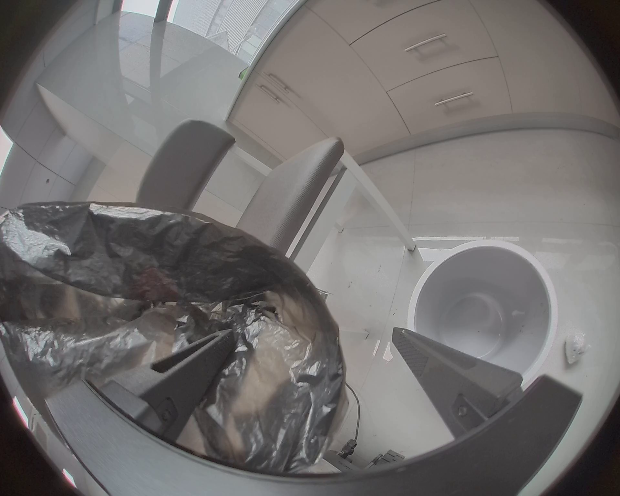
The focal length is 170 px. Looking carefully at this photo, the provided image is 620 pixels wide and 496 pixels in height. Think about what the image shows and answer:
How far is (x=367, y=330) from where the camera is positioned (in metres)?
0.51

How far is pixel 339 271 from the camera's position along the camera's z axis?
28.26 inches

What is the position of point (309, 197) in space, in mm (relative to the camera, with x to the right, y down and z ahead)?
(-1, -76, 246)

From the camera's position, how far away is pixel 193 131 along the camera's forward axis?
392 millimetres

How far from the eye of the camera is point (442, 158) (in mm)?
546

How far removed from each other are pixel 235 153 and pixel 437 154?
0.83 meters

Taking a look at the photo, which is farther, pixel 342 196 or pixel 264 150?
pixel 264 150

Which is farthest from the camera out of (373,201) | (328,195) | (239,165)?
(239,165)

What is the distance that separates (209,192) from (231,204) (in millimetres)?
144

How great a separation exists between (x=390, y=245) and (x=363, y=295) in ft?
0.69

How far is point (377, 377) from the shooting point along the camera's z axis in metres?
0.40

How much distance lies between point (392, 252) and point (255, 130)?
1.01m

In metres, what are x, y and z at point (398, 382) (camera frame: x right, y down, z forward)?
(0.248, 0.378, 0.354)

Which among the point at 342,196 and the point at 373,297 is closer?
the point at 342,196

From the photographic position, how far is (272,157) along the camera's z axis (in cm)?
103.2

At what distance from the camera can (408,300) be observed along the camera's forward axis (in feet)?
1.51

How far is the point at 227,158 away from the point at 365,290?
0.99 m

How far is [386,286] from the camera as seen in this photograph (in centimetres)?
53.5

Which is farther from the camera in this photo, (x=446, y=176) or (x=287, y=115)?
(x=287, y=115)

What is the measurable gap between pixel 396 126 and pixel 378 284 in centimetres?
67.4

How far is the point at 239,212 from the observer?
0.93 meters

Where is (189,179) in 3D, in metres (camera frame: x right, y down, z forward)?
(-0.372, -0.210, 0.423)

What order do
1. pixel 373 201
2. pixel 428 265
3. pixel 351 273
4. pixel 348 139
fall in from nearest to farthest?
1. pixel 373 201
2. pixel 428 265
3. pixel 351 273
4. pixel 348 139
